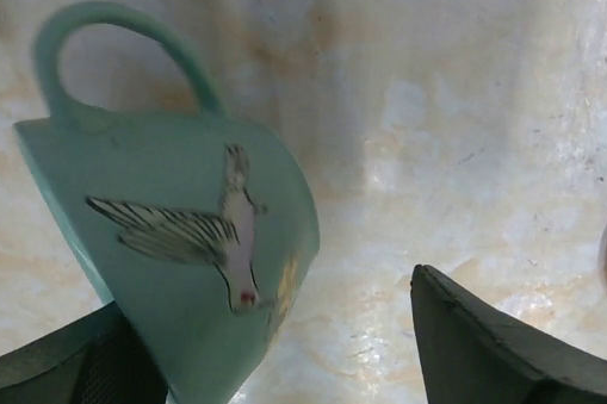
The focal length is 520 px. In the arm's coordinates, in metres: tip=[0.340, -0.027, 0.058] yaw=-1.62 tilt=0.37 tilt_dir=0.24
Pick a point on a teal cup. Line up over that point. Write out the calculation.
Teal cup: at (174, 188)
Where the gripper would land: (297, 278)
Error right in the image ≈ -0.024 m
Error up in the image ≈ 0.039 m
Image right, in the arm's axes = (cos(yaw), sin(yaw)) = (cos(-1.62), sin(-1.62)) = (-0.049, -0.999)
Image up, in the arm's axes = (-sin(yaw), cos(yaw)) = (0.999, -0.049)
Move = error right * image right + error up * image up = -0.024 * (-0.049, -0.999) + 0.039 * (0.999, -0.049) = (0.040, 0.022) m
New position = tip + move = (0.340, -0.027) + (0.040, 0.022) = (0.380, -0.005) m
Length of the move = sqrt(0.040^2 + 0.022^2) = 0.046 m
Lined up to begin with (within 0.02 m)? 0.046 >= 0.02, so no
